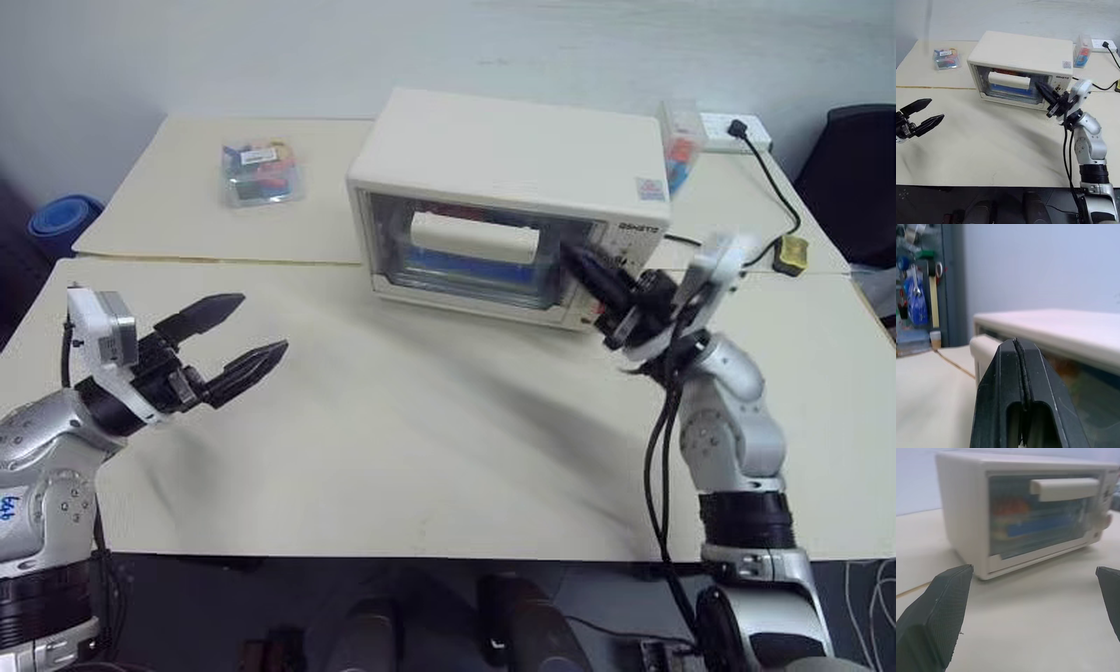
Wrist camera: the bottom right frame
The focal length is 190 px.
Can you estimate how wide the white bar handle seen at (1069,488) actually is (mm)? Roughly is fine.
29
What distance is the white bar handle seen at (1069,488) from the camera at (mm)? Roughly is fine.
263
